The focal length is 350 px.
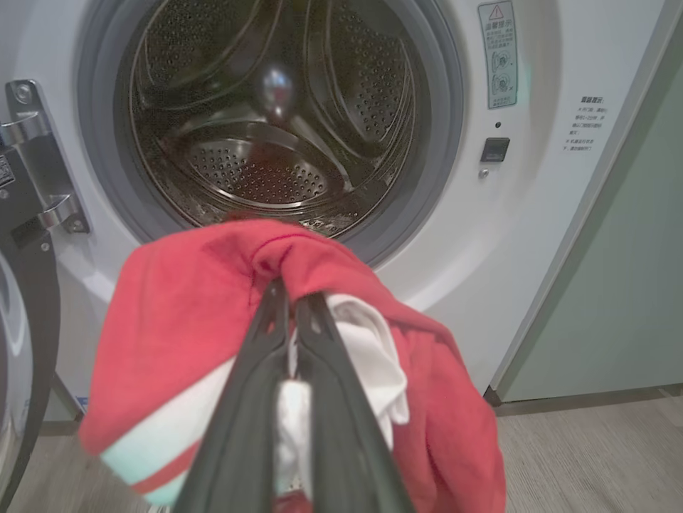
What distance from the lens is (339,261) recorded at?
10.1 cm

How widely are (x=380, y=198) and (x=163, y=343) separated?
1.007ft

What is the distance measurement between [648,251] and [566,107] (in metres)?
0.234

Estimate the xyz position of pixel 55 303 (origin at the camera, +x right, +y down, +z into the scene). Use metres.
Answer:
(-0.256, 0.043, 0.286)

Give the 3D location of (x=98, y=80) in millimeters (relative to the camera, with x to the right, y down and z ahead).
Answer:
(-186, -135, 242)

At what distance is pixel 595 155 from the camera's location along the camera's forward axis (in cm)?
32.4

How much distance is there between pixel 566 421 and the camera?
651mm

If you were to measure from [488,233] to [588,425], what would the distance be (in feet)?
1.654

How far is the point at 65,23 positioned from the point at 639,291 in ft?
2.111

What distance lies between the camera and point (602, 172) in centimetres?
35.0

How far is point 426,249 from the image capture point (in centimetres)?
38.7

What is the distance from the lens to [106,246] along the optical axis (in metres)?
0.325

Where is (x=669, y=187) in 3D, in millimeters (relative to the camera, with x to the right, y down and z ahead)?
(326, -69, 367)

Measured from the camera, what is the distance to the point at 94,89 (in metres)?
0.245

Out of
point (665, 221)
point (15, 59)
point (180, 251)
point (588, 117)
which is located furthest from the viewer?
point (665, 221)

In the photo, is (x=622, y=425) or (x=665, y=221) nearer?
(x=665, y=221)

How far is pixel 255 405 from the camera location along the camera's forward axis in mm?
64

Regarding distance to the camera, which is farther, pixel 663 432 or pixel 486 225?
pixel 663 432

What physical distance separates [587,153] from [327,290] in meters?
0.330

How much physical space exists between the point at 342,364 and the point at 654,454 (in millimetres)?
802

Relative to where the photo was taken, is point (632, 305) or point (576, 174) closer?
point (576, 174)

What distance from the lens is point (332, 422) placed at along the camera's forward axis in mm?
65

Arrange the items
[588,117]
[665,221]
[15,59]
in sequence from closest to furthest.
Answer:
1. [15,59]
2. [588,117]
3. [665,221]
